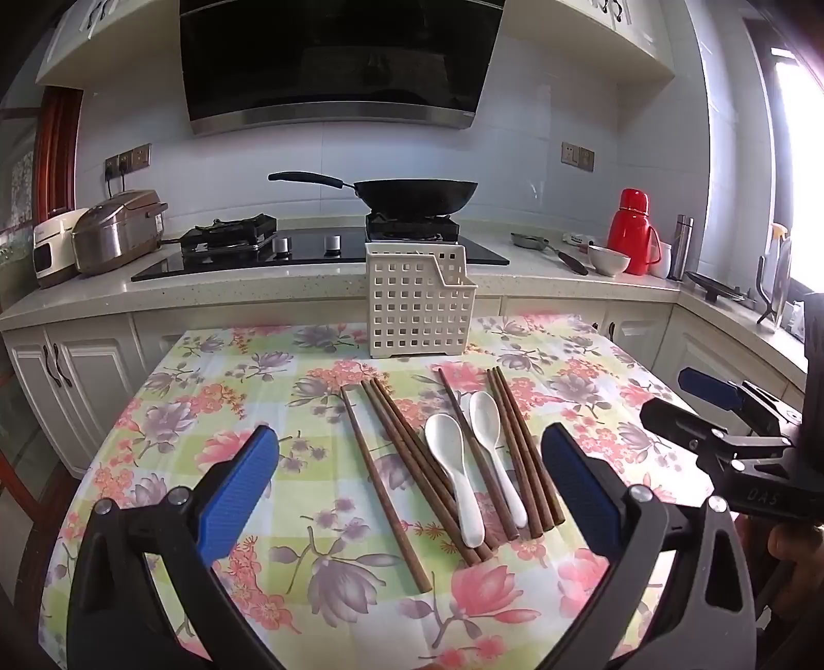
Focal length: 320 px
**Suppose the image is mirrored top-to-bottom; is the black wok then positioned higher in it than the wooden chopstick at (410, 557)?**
No.

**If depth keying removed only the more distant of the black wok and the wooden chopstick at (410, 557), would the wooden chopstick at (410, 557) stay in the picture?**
Yes.

